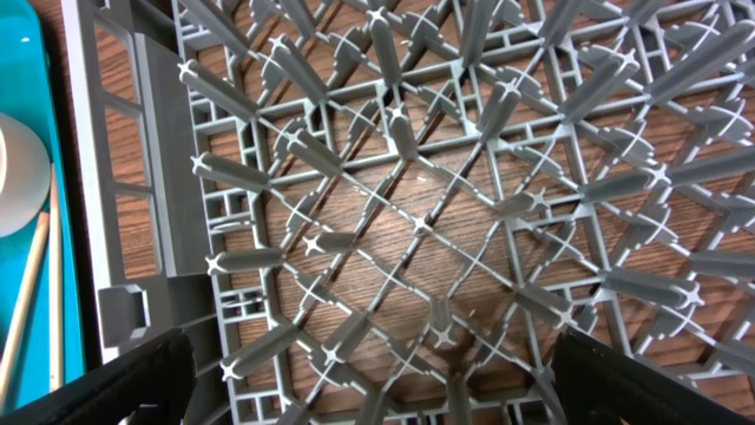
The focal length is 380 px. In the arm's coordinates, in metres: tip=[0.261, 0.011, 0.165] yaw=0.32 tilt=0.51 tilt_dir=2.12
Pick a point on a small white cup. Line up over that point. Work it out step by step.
Small white cup: pixel (25, 159)
Going straight down, the gripper lands at: (405, 279)
Error right in the image ≈ -0.284 m
Error up in the image ≈ 0.083 m
Image right, in the arm's axes = (cos(yaw), sin(yaw)) = (cos(0.32), sin(0.32)) = (0.949, 0.315)
Image up, in the arm's axes = (-sin(yaw), cos(yaw)) = (-0.315, 0.949)
Move = error right · image right + error up · image up = -0.284 · (0.949, 0.315) + 0.083 · (-0.315, 0.949) = (-0.296, -0.011) m
Goal = tip + move = (0.261, 0.011) + (-0.296, -0.011) = (-0.035, 0.000) m
Length of the move = √((-0.296)² + (-0.011)²) = 0.296 m
Lined up before the move (within 0.02 m)? 0.296 ≥ 0.02, so no
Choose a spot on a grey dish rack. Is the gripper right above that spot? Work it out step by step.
Grey dish rack: pixel (656, 63)
Going straight down, the gripper lands at: (405, 279)
Error right in the image ≈ 0.158 m
Error up in the image ≈ 0.139 m
Image right, in the arm's axes = (cos(yaw), sin(yaw)) = (cos(0.32), sin(0.32)) = (0.949, 0.315)
Image up, in the arm's axes = (-sin(yaw), cos(yaw)) = (-0.315, 0.949)
Move = error right · image right + error up · image up = 0.158 · (0.949, 0.315) + 0.139 · (-0.315, 0.949) = (0.106, 0.182) m
Goal = tip + move = (0.261, 0.011) + (0.106, 0.182) = (0.367, 0.193) m
Length of the move = √(0.106² + 0.182²) = 0.211 m
Lined up (within 0.02 m)? 0.211 ≥ 0.02, so no
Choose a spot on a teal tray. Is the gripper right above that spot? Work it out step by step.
Teal tray: pixel (25, 83)
Going straight down, the gripper lands at: (405, 279)
Error right in the image ≈ -0.327 m
Error up in the image ≈ 0.157 m
Image right, in the arm's axes = (cos(yaw), sin(yaw)) = (cos(0.32), sin(0.32)) = (0.949, 0.315)
Image up, in the arm's axes = (-sin(yaw), cos(yaw)) = (-0.315, 0.949)
Move = error right · image right + error up · image up = -0.327 · (0.949, 0.315) + 0.157 · (-0.315, 0.949) = (-0.360, 0.046) m
Goal = tip + move = (0.261, 0.011) + (-0.360, 0.046) = (-0.099, 0.057) m
Length of the move = √((-0.360)² + 0.046²) = 0.363 m
Lined up (within 0.02 m)? 0.363 ≥ 0.02, so no
